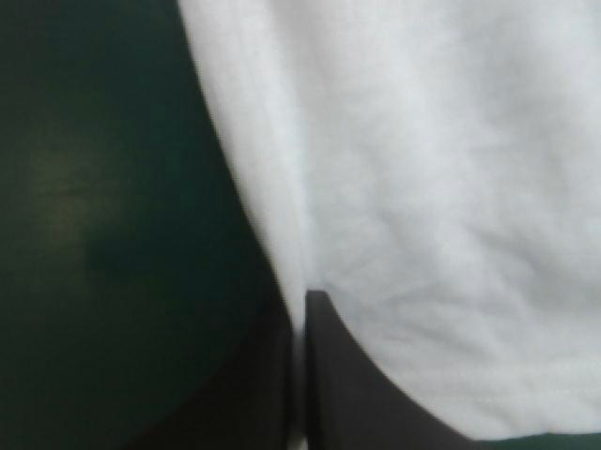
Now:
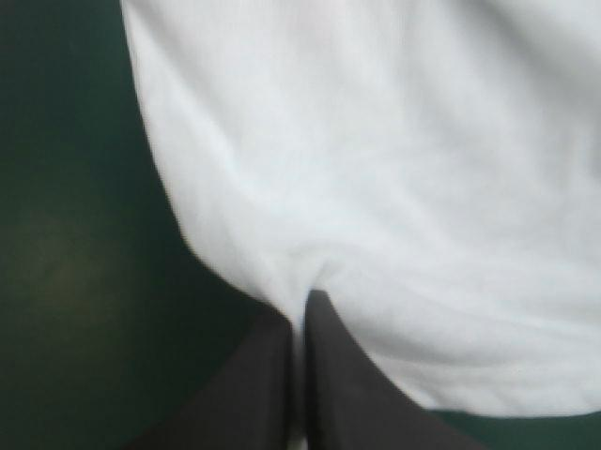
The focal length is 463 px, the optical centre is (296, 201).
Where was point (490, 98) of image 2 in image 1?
out of view
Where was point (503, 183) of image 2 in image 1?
out of view
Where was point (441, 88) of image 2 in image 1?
out of view
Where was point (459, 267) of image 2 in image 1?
out of view
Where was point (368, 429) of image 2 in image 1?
on the gripper
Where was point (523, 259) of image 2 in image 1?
out of view
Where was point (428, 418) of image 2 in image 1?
on the gripper
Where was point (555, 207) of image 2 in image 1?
out of view
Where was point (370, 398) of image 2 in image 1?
on the gripper
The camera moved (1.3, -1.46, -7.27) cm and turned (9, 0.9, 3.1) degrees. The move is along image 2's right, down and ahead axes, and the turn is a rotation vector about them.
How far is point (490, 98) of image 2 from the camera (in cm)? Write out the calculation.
Match in image 1: out of view, so can't triangulate
Estimated depth ~ 16.2 cm
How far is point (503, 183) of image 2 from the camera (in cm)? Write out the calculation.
Match in image 1: out of view, so can't triangulate
Estimated depth ~ 16.6 cm
